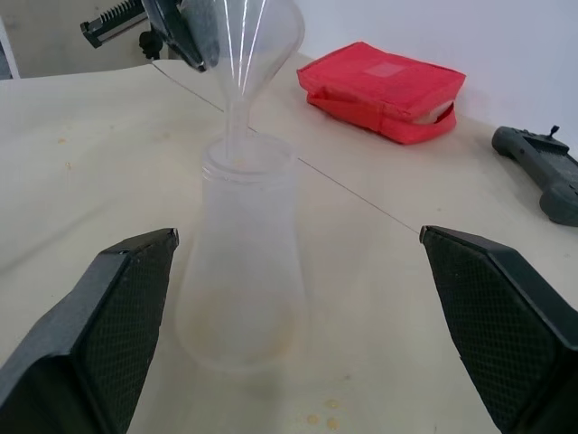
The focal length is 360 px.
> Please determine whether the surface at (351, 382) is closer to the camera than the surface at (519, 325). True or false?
false
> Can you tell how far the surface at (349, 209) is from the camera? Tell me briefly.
367 mm.
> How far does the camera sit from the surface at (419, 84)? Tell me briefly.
559 mm.
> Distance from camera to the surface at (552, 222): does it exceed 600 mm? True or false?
false
